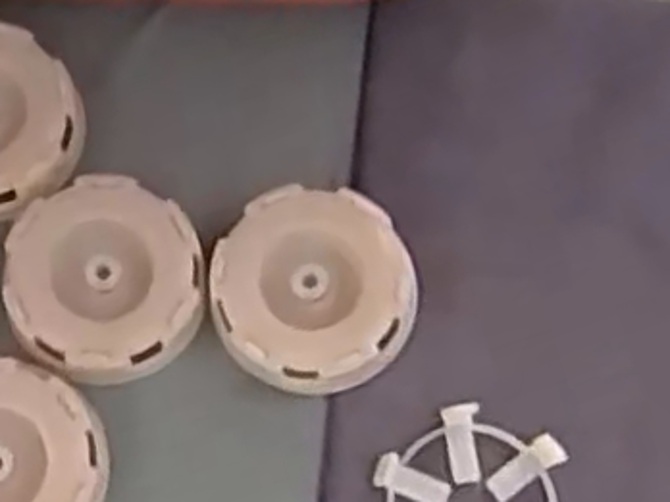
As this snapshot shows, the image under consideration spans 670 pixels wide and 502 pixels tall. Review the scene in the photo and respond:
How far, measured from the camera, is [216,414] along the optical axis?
38.1cm

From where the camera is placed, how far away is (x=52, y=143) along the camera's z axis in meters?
0.38

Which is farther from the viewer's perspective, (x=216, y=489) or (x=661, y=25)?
(x=661, y=25)

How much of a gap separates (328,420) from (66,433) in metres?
0.08

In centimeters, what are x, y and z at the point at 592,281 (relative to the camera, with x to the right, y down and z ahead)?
(8.3, 1.0, 40.6)

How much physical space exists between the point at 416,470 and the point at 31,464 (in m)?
0.12

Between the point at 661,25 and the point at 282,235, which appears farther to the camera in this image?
the point at 661,25

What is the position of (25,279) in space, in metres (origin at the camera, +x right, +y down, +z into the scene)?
(-0.094, 0.009, 0.365)

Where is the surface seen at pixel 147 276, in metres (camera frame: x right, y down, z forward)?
(-0.058, 0.008, 0.378)

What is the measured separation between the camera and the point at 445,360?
382 mm

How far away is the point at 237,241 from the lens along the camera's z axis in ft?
1.23

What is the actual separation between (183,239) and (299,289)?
39mm

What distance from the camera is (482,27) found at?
0.42 meters

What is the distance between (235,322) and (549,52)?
0.473 feet

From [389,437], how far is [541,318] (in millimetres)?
64

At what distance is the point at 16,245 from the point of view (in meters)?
0.37

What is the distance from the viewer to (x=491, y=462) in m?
0.38

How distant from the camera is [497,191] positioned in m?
0.41

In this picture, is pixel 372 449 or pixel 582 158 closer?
pixel 372 449

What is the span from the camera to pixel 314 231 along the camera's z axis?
376mm

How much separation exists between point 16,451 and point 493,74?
7.81 inches
